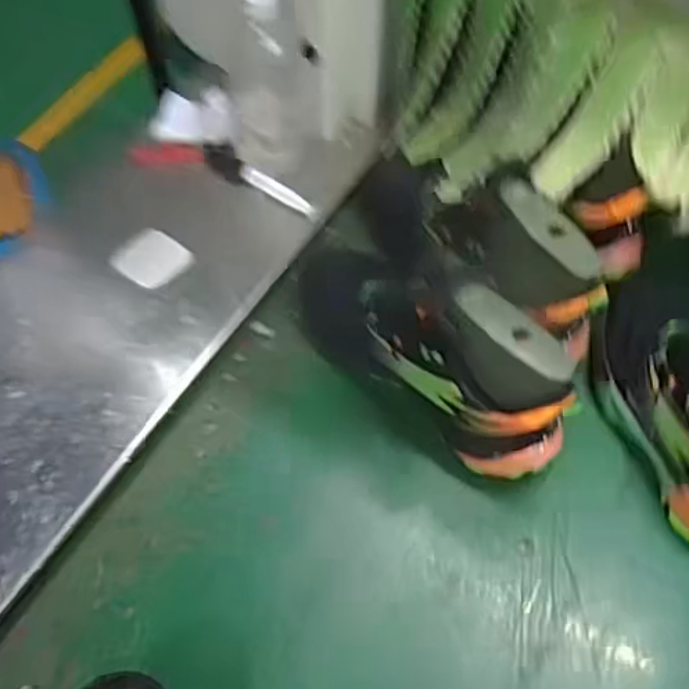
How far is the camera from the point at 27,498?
596mm

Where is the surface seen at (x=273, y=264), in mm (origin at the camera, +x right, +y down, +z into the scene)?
(-66, -74, 727)

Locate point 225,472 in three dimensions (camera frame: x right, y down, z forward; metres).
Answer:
(-0.099, 0.106, 0.647)

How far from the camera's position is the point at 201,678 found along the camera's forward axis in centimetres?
56.0

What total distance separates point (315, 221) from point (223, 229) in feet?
0.286

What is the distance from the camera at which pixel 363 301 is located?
65.6 centimetres

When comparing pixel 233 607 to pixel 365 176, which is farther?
pixel 365 176

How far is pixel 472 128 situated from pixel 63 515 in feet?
1.580

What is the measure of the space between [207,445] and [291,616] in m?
0.158

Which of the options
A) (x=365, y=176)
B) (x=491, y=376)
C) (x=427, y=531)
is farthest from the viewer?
(x=365, y=176)

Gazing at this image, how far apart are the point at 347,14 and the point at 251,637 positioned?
52.5 cm

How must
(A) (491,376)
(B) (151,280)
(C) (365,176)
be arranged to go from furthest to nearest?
(C) (365,176), (B) (151,280), (A) (491,376)

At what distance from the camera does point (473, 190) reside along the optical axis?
621 mm

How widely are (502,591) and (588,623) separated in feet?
0.216

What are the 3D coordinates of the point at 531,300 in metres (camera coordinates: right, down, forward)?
(0.151, -0.036, 0.629)

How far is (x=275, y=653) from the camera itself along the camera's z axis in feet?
1.890

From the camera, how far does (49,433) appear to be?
24.76 inches

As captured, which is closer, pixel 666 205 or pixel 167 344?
pixel 666 205

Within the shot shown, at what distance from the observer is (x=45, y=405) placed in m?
0.642

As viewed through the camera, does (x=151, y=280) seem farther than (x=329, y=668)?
Yes

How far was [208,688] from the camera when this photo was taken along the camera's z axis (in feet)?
1.827

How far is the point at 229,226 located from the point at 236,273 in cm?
5.5

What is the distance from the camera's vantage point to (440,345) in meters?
0.583
